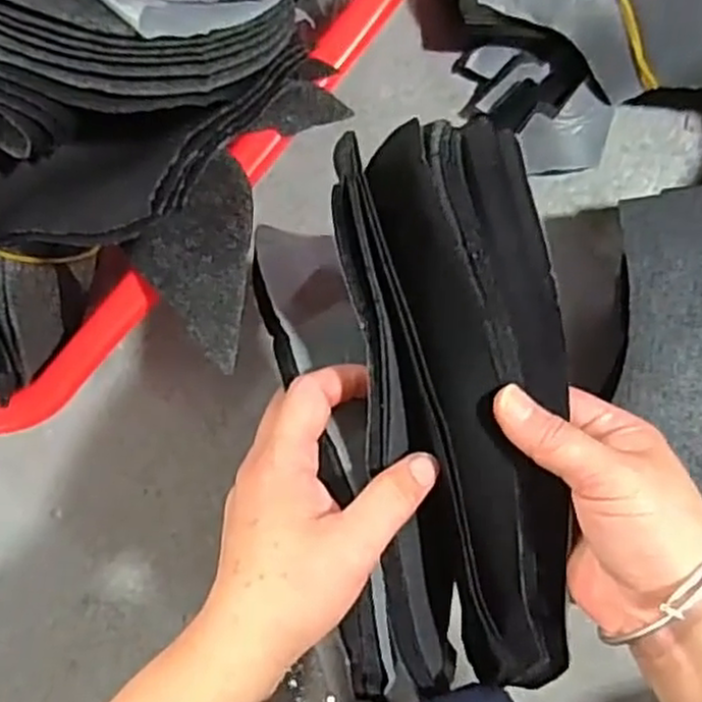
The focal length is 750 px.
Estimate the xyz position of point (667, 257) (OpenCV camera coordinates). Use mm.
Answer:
(198, -58, 470)

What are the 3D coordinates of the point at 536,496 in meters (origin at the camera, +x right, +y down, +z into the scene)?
(0.080, 0.063, 0.323)

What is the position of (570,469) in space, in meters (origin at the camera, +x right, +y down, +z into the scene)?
(0.087, 0.047, 0.298)

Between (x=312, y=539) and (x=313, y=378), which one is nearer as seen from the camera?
(x=312, y=539)

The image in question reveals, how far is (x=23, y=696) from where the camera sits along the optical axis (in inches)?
20.37

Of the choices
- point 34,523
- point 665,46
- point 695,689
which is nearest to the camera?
point 695,689

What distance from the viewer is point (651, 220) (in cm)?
47.4

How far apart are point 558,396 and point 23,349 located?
0.844ft

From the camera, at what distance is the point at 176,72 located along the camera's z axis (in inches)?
12.37

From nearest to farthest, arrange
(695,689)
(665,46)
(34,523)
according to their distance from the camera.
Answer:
1. (695,689)
2. (665,46)
3. (34,523)

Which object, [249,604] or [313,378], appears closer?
[249,604]

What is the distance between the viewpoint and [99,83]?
0.30 meters

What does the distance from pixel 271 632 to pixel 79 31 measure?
0.797 ft

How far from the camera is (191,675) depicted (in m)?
0.29

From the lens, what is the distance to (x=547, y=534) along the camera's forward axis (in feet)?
1.06

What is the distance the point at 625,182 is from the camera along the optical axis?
1.767 ft

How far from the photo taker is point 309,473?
0.31 m

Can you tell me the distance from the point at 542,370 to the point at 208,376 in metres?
0.27

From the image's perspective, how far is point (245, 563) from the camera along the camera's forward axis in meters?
0.29

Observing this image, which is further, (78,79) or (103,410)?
(103,410)

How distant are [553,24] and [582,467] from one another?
12.65 inches

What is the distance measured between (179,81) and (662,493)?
25.6 cm

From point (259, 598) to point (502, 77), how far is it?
390 millimetres
